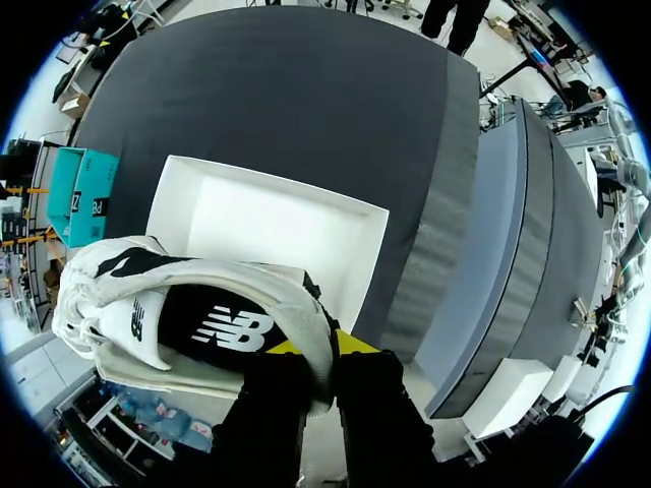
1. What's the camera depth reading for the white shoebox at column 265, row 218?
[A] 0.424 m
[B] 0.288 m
[A] 0.424 m
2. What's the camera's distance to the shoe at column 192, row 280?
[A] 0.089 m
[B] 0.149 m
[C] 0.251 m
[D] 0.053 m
[A] 0.089 m
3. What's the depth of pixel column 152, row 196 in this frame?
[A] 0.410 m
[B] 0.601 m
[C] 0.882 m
[A] 0.410 m
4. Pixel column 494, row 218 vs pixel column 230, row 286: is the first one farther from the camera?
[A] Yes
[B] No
[A] Yes
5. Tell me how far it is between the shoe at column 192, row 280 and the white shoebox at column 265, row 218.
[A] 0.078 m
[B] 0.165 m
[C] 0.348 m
[C] 0.348 m
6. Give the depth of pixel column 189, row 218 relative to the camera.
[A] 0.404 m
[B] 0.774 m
[A] 0.404 m
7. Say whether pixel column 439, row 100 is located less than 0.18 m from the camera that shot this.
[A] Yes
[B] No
[B] No
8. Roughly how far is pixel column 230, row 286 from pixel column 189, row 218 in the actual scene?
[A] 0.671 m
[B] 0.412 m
[B] 0.412 m
